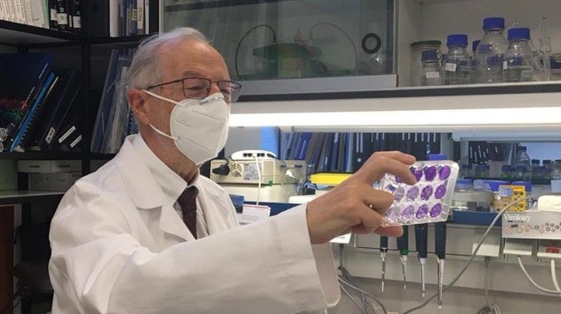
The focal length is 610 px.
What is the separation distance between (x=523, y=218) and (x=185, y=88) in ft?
3.01

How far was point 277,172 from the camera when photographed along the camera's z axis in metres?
1.97

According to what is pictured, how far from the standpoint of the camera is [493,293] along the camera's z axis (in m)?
1.71

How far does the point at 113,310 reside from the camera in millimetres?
867

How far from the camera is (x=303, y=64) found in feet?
5.82

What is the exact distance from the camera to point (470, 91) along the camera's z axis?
137 centimetres

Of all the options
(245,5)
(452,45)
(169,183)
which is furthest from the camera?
(245,5)

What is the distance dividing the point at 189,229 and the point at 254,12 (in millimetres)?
868

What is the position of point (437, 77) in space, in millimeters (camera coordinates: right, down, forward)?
(399, -202, 1557)

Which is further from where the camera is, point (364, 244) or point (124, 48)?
point (124, 48)

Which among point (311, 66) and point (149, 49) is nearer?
point (149, 49)

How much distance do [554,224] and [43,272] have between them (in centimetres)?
149

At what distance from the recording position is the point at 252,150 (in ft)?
6.61

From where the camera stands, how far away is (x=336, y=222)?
0.80m

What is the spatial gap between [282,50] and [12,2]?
0.89m

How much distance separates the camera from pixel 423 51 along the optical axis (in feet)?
5.32

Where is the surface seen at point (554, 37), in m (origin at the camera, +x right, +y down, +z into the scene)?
(0.76, -0.33, 1.70)

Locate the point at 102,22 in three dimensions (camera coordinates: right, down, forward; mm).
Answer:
(-633, -476, 2172)

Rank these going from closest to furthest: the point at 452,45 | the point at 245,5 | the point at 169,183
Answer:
the point at 169,183 → the point at 452,45 → the point at 245,5

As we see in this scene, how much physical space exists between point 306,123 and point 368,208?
985 millimetres

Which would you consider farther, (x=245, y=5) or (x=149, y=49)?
(x=245, y=5)

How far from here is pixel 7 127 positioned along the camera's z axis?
2.05 m

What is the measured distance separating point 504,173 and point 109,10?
1406 mm
